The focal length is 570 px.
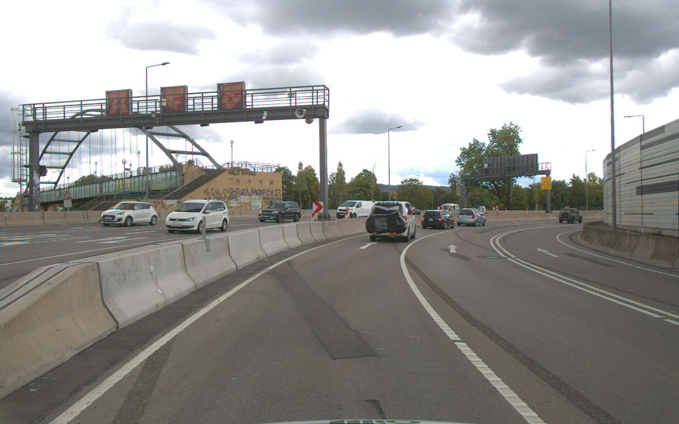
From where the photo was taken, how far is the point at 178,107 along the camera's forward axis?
107ft

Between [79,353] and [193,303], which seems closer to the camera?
[79,353]

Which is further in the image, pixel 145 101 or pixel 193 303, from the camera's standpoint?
pixel 145 101

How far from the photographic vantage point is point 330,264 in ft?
52.5

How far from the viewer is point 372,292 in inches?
421

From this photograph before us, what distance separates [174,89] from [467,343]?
96.5 feet

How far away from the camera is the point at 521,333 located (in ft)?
24.4

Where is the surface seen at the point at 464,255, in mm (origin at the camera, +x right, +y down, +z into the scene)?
(4203, 1577, 20166)

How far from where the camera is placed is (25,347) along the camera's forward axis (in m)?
5.16

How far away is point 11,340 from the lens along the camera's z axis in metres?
4.97

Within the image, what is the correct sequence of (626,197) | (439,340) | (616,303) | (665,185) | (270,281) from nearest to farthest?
(439,340) → (616,303) → (270,281) → (665,185) → (626,197)

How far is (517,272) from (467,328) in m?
8.06

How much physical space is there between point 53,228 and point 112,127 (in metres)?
6.38

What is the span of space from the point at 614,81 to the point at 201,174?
145 ft

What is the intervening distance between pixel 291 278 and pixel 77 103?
25685 mm

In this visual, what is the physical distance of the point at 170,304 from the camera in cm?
898

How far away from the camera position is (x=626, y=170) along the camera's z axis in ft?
95.2

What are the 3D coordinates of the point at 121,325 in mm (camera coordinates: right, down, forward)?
(-2773, 1383, 7095)

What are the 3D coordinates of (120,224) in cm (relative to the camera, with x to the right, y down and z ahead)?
(-1418, 95, 3610)

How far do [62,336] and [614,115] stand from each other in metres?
28.0

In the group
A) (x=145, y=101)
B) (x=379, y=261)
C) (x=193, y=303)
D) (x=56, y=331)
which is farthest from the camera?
(x=145, y=101)

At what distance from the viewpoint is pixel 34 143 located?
3352 cm

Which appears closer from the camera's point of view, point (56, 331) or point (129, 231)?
point (56, 331)
